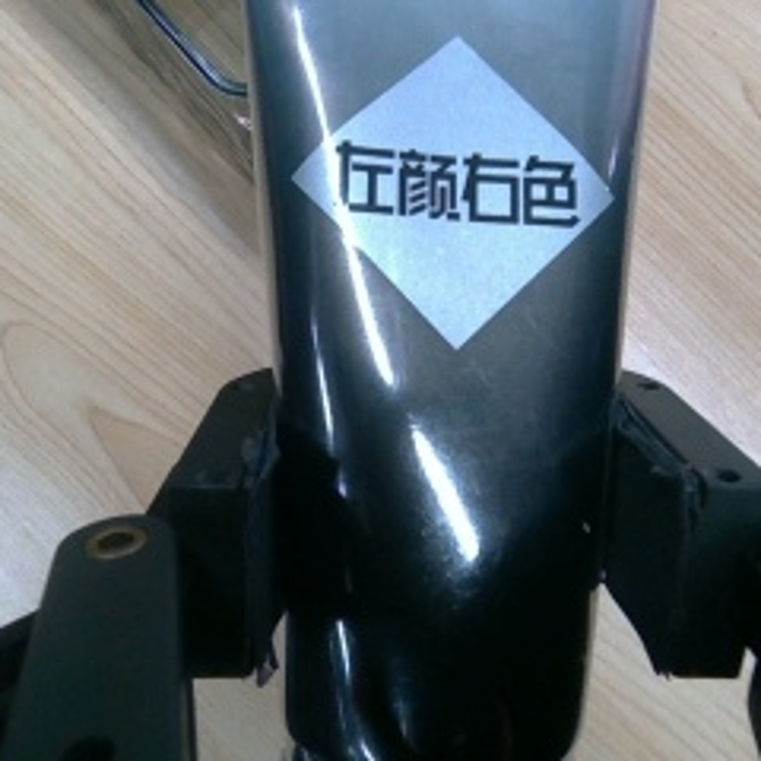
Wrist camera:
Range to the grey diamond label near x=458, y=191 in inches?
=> Close to 2.8 inches.
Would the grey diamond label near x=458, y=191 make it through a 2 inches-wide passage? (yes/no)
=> yes
